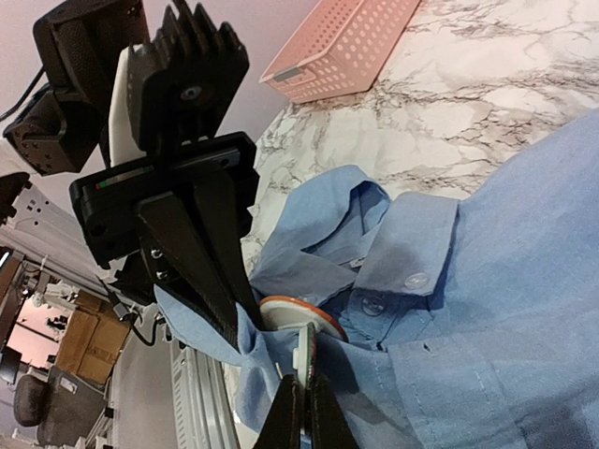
Query: Report the depth value at the spot at <203, 203>.
1: 9.4 centimetres 2: 13.9 centimetres
Result: 2
Query: How far from the camera would you say the spot at <238, 158> is?
1: 34.3 centimetres 2: 17.1 centimetres
Result: 2
Query: Estimate the real-world distance between the spot at <481, 53> and the spot at <295, 387>.
1: 20.9 centimetres 2: 34.2 centimetres
Result: 2
Query: Work out how far the spot at <481, 53> is from the camera's viewpoint.
1: 56.2 centimetres 2: 12.2 centimetres 3: 26.2 centimetres
Result: 3
Query: how far is the spot at <206, 426> from the spot at <38, 99> in real life
1: 39.6 centimetres 2: 85.2 centimetres
Result: 1
